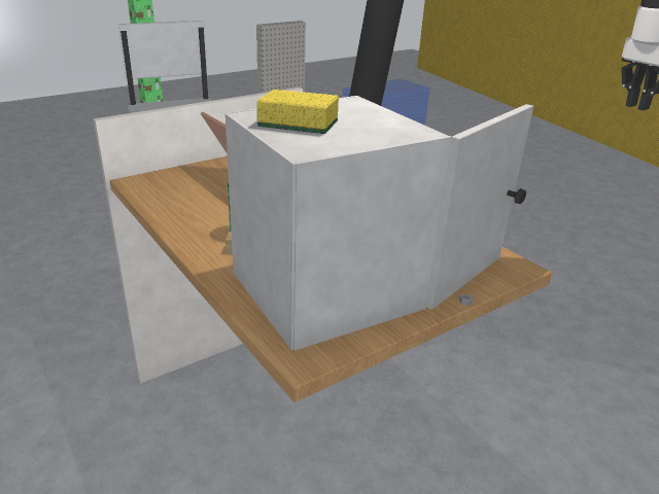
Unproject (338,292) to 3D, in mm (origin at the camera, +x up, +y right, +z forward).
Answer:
(-69, 13, 840)

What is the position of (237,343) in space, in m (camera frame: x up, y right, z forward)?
(-0.332, -0.318, 1.900)

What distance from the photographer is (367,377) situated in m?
1.807

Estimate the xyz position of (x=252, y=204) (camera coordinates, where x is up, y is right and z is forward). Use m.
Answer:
(0.067, -0.120, 0.860)

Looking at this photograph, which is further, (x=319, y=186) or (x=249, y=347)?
(x=249, y=347)

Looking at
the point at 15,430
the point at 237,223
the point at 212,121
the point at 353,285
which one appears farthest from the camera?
the point at 15,430

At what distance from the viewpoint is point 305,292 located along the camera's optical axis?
2.645 ft

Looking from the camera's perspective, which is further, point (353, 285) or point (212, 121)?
point (212, 121)

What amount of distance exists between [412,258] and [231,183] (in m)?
0.325

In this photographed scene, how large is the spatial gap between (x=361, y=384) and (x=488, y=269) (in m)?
0.822

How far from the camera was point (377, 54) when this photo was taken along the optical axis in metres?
1.044

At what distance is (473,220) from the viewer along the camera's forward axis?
950 mm

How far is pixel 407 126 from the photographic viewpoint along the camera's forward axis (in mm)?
851

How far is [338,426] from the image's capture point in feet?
5.318

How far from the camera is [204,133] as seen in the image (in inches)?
58.64

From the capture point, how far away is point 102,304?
6.810 feet

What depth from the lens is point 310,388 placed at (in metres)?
0.802

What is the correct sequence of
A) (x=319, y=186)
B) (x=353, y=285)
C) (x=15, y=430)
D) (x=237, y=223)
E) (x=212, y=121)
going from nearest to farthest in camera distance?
(x=319, y=186) → (x=353, y=285) → (x=237, y=223) → (x=212, y=121) → (x=15, y=430)

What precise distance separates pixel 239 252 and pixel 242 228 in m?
0.060

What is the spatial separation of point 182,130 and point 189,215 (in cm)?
33.2

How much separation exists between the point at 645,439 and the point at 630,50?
3.712 ft

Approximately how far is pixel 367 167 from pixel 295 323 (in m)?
0.253
